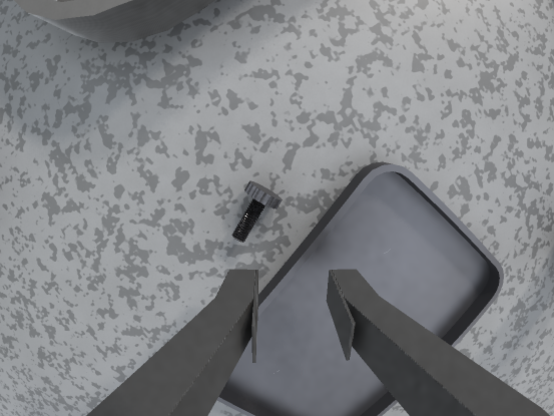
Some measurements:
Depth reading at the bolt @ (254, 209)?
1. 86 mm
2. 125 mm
2
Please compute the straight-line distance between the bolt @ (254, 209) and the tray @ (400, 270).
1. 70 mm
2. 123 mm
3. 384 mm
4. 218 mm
1
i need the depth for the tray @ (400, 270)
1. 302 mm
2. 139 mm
2
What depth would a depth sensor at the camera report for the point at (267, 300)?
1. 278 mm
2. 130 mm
2
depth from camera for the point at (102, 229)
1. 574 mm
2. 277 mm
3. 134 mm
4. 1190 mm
3
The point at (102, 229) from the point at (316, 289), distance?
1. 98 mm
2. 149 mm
1
